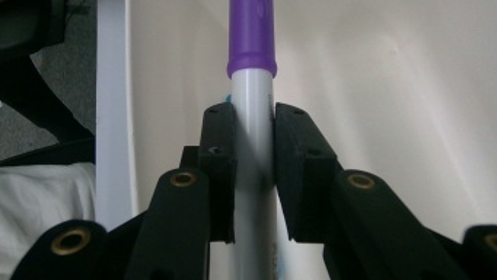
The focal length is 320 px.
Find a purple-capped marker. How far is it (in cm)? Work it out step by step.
Location: (252, 41)
Edge pixels: (231, 18), (273, 18)
Apparent span = 273 - 231 = 42 px
True span ≈ 1.6 cm
Depth = focal length · true span / apparent span = 320 · 1.6 / 42 = 12.2 cm
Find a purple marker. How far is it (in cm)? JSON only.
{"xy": [252, 67], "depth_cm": 10.9}
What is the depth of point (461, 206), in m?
0.200
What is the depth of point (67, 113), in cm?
51.1
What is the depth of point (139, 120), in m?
0.112
